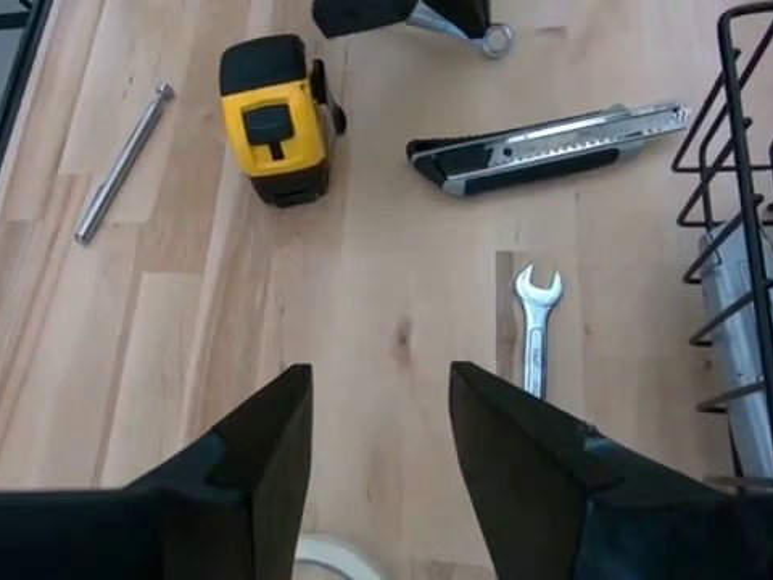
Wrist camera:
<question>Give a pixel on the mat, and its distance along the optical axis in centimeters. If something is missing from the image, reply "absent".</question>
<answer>absent</answer>
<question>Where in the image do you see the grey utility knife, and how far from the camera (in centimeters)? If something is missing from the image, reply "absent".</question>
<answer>column 554, row 147, 29.0 centimetres</answer>
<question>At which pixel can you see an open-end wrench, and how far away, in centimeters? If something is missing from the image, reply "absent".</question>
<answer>column 533, row 329, 27.5 centimetres</answer>
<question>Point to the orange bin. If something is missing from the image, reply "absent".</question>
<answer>absent</answer>
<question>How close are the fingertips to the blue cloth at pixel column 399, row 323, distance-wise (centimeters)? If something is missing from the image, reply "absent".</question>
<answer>absent</answer>
